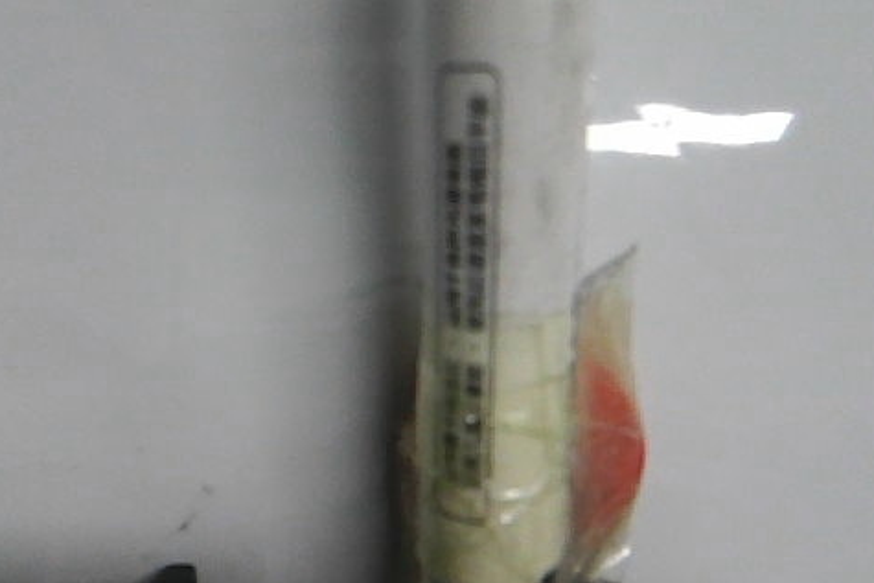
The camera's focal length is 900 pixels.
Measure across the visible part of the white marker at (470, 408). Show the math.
Physical size: about 1.5 cm
Endpoints: (418, 407), (567, 411)
Size in pixels = sqrt((567 - 418)^2 + (411 - 407)^2) = 149 px
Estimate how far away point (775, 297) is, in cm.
10.9
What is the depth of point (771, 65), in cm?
10.2
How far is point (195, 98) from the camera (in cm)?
10.3
